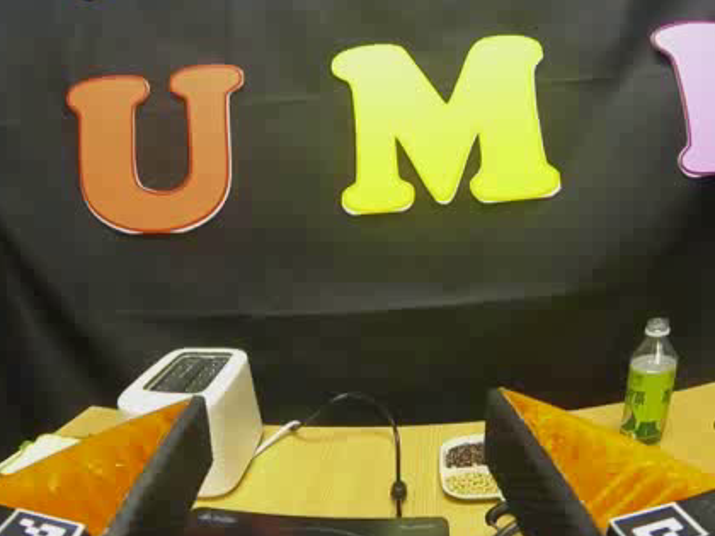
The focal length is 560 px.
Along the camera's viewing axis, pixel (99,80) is 74.9 centimeters out.
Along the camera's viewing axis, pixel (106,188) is 78.1 centimeters out.
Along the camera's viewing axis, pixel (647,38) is 72.5 centimeters out.
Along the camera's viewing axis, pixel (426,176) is 78.0 centimeters out.
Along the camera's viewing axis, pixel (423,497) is 58.2 centimeters out.
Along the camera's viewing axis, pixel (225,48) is 74.5 centimeters out.
